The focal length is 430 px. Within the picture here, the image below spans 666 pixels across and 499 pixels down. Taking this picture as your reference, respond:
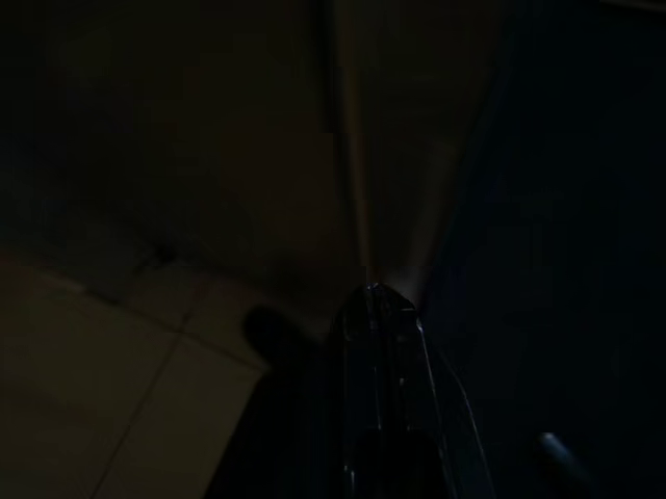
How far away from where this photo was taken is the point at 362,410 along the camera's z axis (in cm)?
7.2

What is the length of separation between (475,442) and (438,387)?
0.033ft

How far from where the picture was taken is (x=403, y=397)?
0.237 ft

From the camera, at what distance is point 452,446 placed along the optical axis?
0.067 metres

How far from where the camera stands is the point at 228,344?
0.768 meters

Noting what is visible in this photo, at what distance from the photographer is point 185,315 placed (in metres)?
0.801

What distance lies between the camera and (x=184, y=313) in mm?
803

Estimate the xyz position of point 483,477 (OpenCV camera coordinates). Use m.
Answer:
(0.023, 0.035, 0.065)

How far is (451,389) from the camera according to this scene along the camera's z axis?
0.074 m

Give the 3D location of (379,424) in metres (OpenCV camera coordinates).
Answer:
(0.007, 0.029, 0.071)

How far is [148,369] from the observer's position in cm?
77.3

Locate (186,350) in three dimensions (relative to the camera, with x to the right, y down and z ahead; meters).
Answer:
(-0.270, 0.188, 0.774)

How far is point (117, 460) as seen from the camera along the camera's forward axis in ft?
2.383

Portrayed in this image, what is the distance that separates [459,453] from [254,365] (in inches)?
28.37
